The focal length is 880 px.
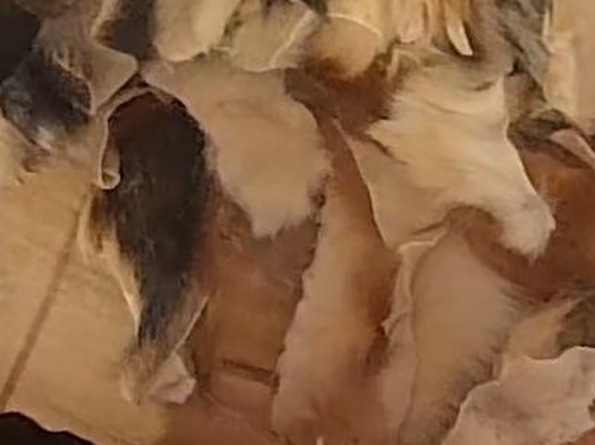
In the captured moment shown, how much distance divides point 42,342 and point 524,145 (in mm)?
294

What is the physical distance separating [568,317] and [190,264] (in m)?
0.206

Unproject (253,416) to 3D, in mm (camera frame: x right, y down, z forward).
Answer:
(-25, 111, 500)

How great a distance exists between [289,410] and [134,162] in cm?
16.3

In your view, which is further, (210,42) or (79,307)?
(79,307)

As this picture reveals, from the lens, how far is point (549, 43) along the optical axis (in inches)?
17.75

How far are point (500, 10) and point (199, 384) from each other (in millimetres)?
261

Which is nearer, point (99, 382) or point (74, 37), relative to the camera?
point (74, 37)

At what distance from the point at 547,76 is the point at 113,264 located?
0.256m

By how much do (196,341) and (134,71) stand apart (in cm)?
15.3

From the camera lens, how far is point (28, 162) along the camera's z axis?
50.0 centimetres

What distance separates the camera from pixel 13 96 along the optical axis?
476mm

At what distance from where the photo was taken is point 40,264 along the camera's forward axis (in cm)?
50.9

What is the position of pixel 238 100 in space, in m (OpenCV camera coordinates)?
(-0.032, -0.065, 0.468)

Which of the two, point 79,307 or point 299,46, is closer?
point 299,46

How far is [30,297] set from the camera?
19.88 inches

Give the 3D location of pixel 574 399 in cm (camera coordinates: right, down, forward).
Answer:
(14.8, 9.5, 46.9)

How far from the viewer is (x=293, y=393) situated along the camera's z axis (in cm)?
48.6

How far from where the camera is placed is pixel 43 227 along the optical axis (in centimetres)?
51.0

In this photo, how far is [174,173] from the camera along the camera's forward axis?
0.487m

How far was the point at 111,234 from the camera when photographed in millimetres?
494
